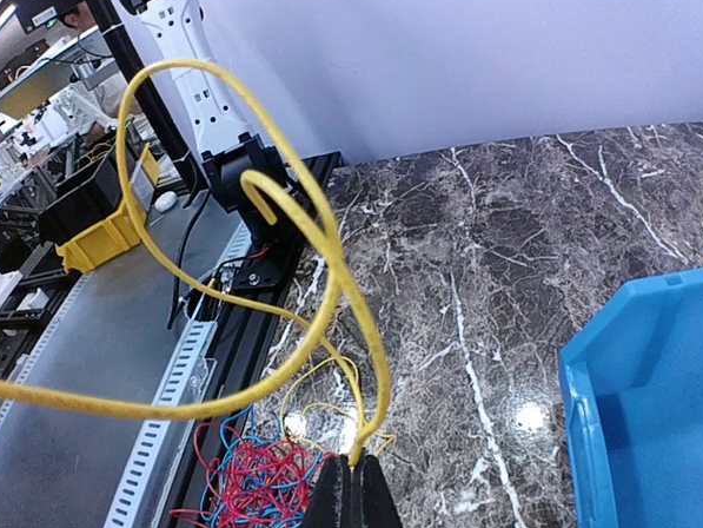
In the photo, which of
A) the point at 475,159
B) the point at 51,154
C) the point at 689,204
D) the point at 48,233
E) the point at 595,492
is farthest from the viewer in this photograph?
the point at 51,154

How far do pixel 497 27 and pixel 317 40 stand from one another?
261mm

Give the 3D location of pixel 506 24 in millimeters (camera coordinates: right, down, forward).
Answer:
(219, -337, 471)

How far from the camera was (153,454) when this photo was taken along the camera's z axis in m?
0.330

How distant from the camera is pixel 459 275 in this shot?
389mm

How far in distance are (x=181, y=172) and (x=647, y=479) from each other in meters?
0.796

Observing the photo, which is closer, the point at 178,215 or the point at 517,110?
the point at 517,110

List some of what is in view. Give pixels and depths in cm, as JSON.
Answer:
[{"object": "blue bin", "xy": [642, 383], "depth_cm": 23.4}]

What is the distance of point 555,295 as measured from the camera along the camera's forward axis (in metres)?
0.333

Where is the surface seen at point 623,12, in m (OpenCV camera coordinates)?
(0.394, -0.364, 0.413)

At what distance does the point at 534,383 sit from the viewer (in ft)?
0.923

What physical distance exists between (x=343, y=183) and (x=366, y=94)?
5.69 inches

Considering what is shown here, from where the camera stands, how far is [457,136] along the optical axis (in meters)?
0.604

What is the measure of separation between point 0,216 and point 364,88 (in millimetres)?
3462

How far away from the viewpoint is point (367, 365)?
1.129ft

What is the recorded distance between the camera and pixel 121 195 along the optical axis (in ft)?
2.171

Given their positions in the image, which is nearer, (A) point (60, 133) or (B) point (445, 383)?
(B) point (445, 383)

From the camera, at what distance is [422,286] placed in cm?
39.3
